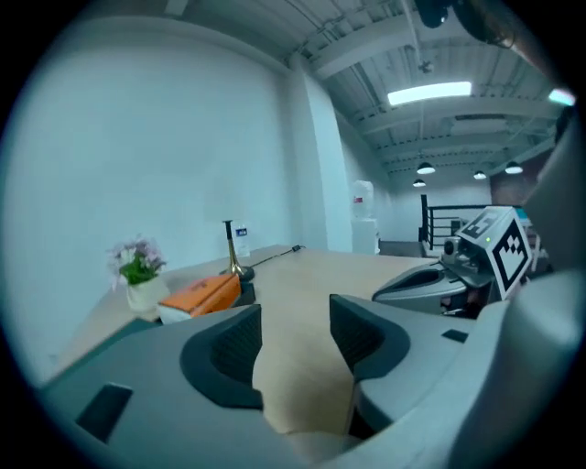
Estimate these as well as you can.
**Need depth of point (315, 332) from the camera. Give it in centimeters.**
20.4

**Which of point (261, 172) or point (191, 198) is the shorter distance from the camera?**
point (191, 198)

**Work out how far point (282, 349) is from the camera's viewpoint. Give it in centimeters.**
17.3

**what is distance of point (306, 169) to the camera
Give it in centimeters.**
111.6

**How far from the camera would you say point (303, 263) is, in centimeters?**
57.0

